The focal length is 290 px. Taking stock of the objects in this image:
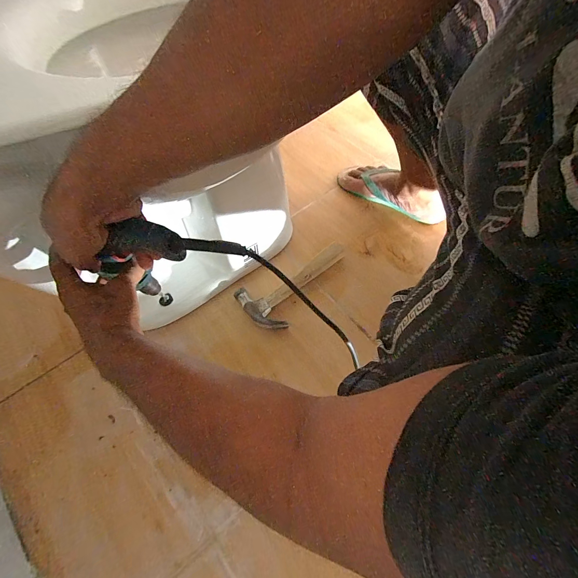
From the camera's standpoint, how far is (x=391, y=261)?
2.121ft

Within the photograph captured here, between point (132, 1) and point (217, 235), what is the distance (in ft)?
1.250

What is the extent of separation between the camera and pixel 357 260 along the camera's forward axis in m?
0.647

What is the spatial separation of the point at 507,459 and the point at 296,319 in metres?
0.439

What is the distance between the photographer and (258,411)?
0.767 ft

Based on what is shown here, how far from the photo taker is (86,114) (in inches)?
9.14

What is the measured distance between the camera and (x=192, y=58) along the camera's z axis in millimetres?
188

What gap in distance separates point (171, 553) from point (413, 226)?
29.42 inches

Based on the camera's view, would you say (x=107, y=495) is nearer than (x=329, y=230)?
Yes

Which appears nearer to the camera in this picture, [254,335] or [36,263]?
[36,263]

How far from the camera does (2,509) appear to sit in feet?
1.493

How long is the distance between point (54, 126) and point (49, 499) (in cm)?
54.2

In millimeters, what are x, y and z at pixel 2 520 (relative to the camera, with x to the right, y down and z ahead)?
(-436, 353, 446)

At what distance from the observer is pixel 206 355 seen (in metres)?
0.557

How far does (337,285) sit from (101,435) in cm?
50.3

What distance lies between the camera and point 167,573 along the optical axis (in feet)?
1.336

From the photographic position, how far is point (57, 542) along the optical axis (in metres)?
0.429

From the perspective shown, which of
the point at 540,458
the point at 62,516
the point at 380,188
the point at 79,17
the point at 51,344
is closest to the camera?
the point at 540,458

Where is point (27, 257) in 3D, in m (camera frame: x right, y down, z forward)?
(-0.359, -0.043, 0.401)

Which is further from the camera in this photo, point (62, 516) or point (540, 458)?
point (62, 516)

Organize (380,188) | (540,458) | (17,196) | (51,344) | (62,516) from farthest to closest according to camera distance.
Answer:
1. (380,188)
2. (51,344)
3. (62,516)
4. (17,196)
5. (540,458)

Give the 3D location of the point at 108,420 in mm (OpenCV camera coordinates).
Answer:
(-312, 227, 507)

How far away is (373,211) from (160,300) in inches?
20.67
